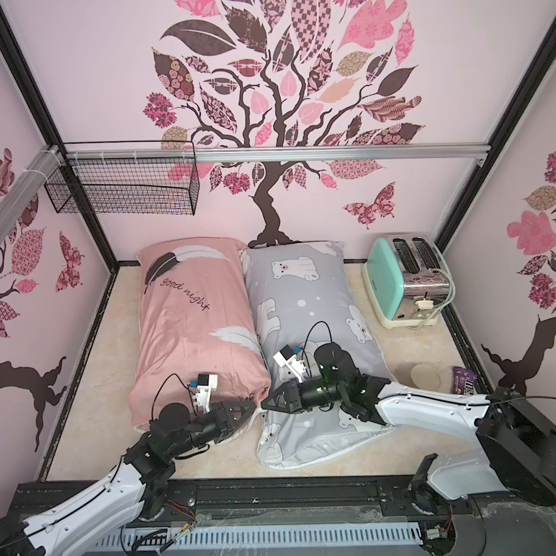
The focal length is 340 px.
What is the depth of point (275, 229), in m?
1.189
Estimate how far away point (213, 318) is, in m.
0.896
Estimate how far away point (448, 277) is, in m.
0.939
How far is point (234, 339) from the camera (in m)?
0.867
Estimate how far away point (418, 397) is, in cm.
55.8
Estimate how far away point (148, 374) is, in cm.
82.9
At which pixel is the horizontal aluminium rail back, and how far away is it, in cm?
(136, 153), 92.7 cm
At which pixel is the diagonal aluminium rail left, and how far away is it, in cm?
(47, 163), 84.6 cm
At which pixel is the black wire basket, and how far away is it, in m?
(129, 180), 0.978 m
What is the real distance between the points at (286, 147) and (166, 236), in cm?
52.5
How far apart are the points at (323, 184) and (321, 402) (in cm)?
68.2
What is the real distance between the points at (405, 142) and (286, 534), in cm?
103.9
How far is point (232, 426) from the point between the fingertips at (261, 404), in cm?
8.6
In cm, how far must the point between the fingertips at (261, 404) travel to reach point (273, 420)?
9.8
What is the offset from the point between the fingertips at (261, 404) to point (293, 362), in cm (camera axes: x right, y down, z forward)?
7.2, -9.4, 0.3
